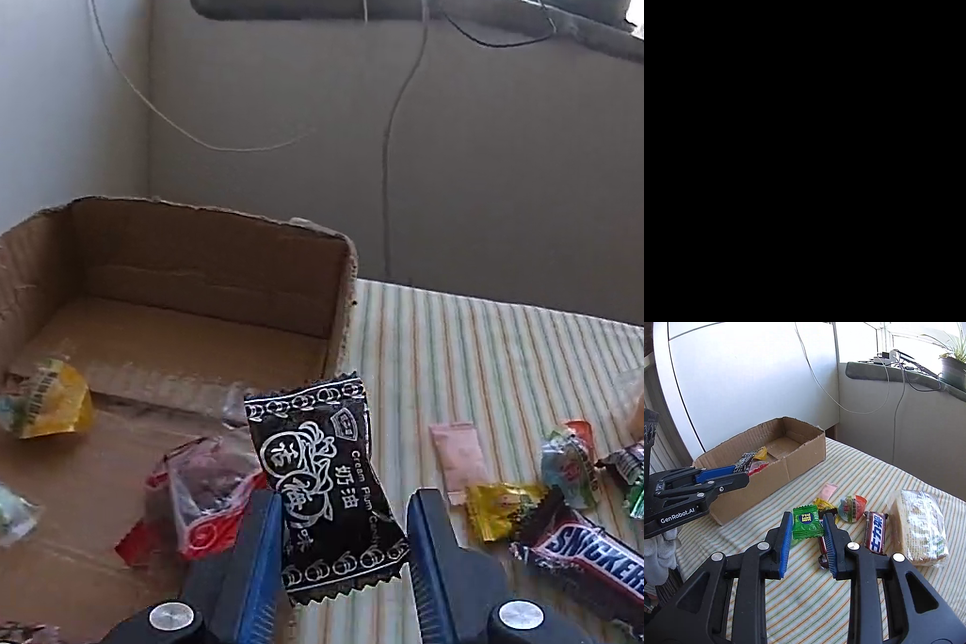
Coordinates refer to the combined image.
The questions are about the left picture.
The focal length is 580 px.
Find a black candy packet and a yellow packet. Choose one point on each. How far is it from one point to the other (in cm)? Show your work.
Black candy packet: at (328, 485), depth ≈ 12.3 cm
Yellow packet: at (45, 402), depth ≈ 22.1 cm
Difference in the image plane ≈ 12.3 cm
Depth difference = 22.1 − 12.3 = 9.8 cm
Total distance = √(difference in the image plane² + depth difference²) = √(12.3² + 9.8²) = 15.7 cm
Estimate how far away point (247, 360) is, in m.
0.29
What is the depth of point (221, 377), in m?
0.27
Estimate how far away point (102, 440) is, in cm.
23.1
